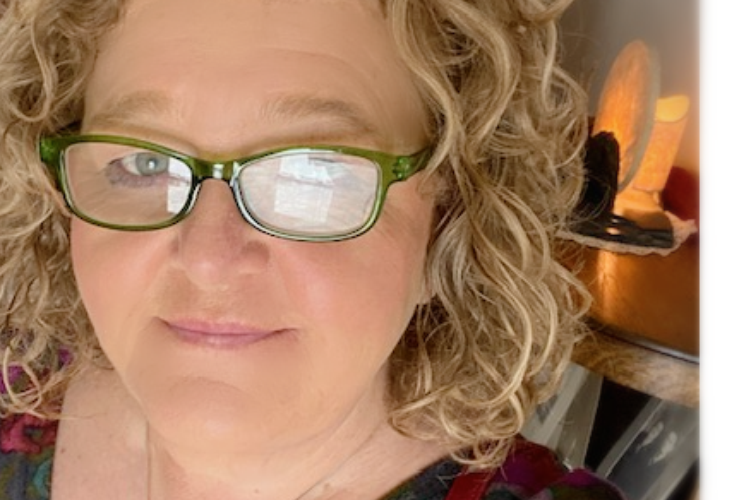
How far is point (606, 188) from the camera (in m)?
0.77
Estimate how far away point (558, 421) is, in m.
0.79
